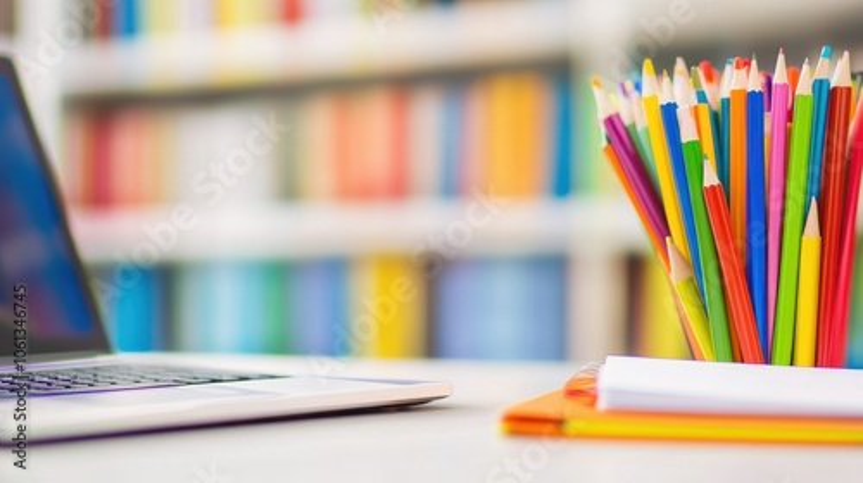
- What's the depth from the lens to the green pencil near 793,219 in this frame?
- 31.3 in
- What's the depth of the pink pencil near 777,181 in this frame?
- 31.4 in
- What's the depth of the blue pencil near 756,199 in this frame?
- 31.6 in
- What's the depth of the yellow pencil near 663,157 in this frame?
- 32.3 in
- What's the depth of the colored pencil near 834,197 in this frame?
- 31.3 in
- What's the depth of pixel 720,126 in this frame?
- 32.4 in
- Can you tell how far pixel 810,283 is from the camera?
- 31.1 in
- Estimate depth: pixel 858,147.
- 31.4 in
